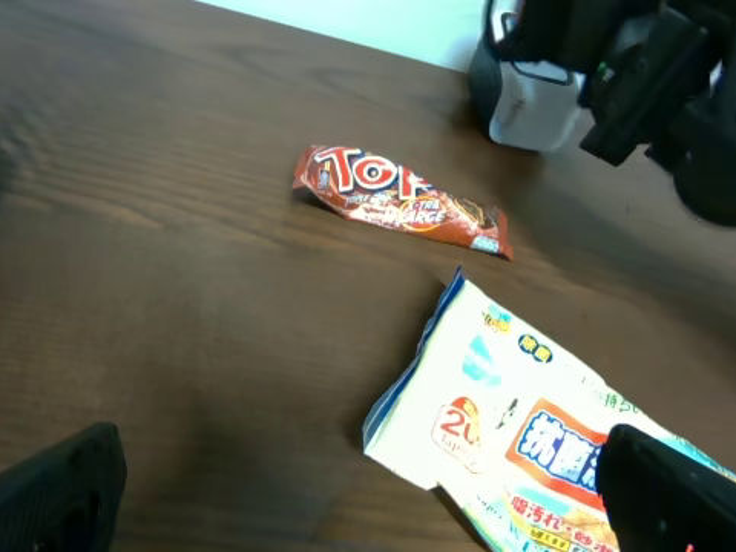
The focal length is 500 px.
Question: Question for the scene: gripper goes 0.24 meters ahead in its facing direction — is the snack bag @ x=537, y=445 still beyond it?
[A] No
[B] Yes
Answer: A

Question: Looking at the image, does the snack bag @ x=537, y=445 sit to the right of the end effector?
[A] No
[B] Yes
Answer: B

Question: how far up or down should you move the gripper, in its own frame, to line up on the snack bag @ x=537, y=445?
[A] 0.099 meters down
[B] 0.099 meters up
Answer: A

